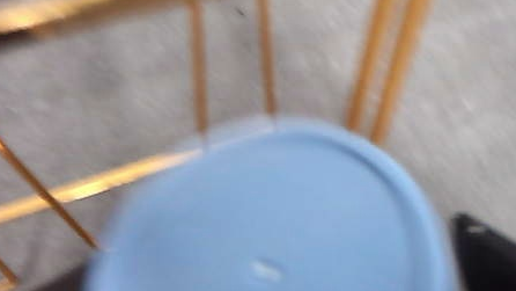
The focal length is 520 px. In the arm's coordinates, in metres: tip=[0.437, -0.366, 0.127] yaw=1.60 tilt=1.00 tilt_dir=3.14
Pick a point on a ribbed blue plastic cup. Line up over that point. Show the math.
Ribbed blue plastic cup: pixel (277, 271)
Going straight down, the gripper lands at: (312, 233)
Gap right in the image ≈ -0.008 m
Gap up in the image ≈ -0.027 m
Image right, in the arm's axes = (cos(yaw), sin(yaw)) = (cos(1.60), sin(1.60)) = (-0.029, 1.000)
Image up, in the arm's axes = (-sin(yaw), cos(yaw)) = (-1.000, -0.029)
Move = gap right × image right + gap up × image up = -0.008 × (-0.029, 1.000) + (-0.027) × (-1.000, -0.029) = (0.027, -0.007) m
Goal = tip + move = (0.437, -0.366) + (0.027, -0.007) = (0.464, -0.373) m
Distance to move = √(0.027² + (-0.007)²) = 0.028 m
Lined up before moving (within 0.02 m)? 0.028 ≥ 0.02, so no
